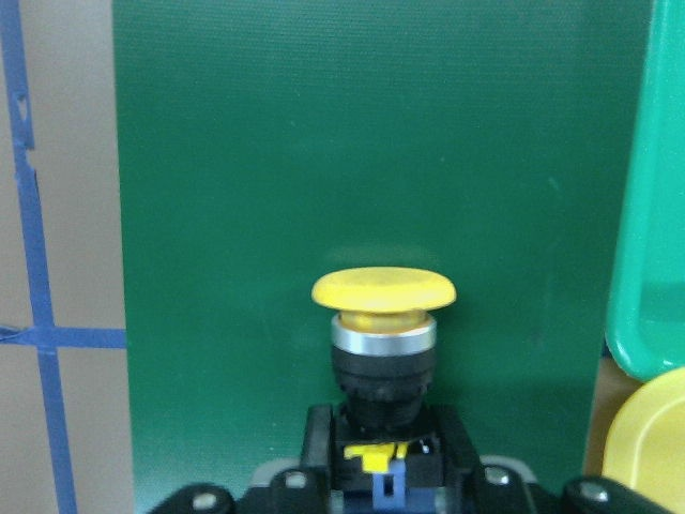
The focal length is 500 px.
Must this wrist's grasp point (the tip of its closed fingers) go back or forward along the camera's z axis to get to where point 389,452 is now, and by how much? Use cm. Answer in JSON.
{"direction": "back", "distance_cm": 3.4}

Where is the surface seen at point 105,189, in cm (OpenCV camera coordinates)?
(-10.8, -3.1, 22.5)

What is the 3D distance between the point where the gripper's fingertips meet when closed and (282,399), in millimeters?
34

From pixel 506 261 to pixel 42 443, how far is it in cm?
24.6

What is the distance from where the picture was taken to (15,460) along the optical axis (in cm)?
25.5

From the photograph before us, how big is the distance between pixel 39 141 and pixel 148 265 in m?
0.117

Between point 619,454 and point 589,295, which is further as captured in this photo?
point 619,454

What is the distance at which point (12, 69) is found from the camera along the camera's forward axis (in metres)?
0.218

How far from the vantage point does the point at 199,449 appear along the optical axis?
165 mm

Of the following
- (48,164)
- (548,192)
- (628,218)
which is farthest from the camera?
(48,164)

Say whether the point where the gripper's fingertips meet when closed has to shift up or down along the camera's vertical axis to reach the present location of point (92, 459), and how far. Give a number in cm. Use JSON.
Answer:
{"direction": "down", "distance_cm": 4.6}

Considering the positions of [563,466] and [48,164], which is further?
[48,164]

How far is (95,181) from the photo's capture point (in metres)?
0.225

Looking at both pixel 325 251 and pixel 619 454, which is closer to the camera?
pixel 325 251

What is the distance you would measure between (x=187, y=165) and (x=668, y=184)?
193 mm

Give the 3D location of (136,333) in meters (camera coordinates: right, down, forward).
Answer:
(-0.066, 0.024, 0.158)

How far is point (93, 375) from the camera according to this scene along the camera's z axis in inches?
9.58

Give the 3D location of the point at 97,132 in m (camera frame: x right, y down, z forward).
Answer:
(-0.110, -0.055, 0.221)

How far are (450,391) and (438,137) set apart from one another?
78mm

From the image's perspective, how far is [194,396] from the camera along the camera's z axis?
0.530ft

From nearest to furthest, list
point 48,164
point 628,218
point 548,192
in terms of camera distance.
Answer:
1. point 548,192
2. point 628,218
3. point 48,164

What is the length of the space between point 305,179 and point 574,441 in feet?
0.389

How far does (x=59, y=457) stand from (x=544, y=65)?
27.9cm

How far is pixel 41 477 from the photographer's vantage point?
25.6cm

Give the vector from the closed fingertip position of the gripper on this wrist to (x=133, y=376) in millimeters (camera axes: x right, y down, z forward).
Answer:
(-80, -19, 1)

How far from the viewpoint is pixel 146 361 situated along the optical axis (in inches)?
6.29

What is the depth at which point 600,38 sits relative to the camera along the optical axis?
13.5cm
